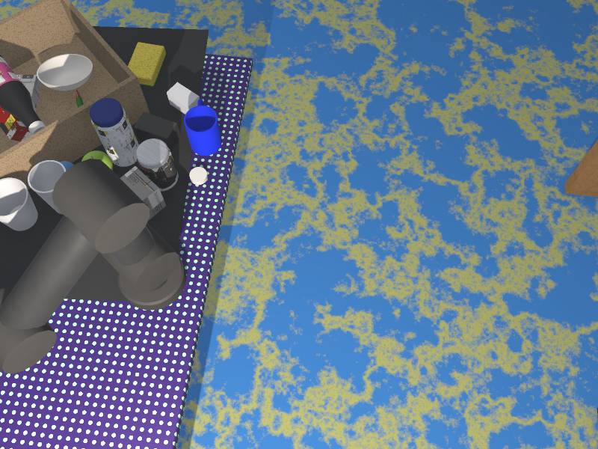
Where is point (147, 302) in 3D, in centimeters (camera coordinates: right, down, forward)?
(-26.8, 13.8, 111.0)

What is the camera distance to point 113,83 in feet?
4.471

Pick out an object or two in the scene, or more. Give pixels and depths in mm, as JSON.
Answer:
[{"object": "cup", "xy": [13, 202], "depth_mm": 1217}, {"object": "mug", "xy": [202, 123], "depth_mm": 1288}]

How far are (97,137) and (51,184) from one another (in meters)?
0.138

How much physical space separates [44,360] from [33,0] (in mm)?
1771

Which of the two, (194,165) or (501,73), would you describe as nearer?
(194,165)

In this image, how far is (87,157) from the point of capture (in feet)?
4.000

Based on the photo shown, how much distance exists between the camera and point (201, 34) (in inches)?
56.23

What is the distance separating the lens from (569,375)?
175.7 centimetres

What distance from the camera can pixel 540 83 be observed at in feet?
7.238

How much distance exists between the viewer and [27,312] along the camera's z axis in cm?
92.7

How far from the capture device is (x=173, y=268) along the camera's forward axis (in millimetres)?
1073

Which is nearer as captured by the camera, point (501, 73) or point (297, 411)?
point (297, 411)

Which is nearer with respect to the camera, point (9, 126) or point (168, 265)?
point (168, 265)

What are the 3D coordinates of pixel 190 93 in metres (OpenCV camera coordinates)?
(-0.225, -0.271, 1.304)

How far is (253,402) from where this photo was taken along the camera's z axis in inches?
67.90

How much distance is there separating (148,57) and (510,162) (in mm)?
1252

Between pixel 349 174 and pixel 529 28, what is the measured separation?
0.928 metres
